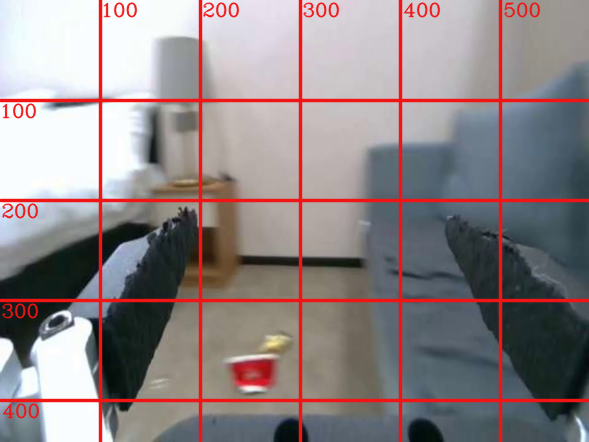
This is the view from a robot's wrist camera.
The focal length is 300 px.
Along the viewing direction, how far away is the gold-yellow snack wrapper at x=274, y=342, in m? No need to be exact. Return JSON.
{"value_m": 1.2}
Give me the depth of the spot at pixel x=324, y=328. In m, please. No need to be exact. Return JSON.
{"value_m": 1.4}
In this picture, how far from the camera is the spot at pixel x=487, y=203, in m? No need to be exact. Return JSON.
{"value_m": 1.2}
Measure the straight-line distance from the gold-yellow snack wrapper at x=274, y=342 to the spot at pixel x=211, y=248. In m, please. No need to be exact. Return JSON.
{"value_m": 0.9}
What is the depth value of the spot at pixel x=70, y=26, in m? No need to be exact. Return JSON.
{"value_m": 1.9}
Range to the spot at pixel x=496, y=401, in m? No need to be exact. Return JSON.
{"value_m": 0.5}
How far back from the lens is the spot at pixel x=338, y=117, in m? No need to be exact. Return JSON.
{"value_m": 1.8}
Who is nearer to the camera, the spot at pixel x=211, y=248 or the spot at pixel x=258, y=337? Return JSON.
{"value": "spot at pixel x=258, y=337"}
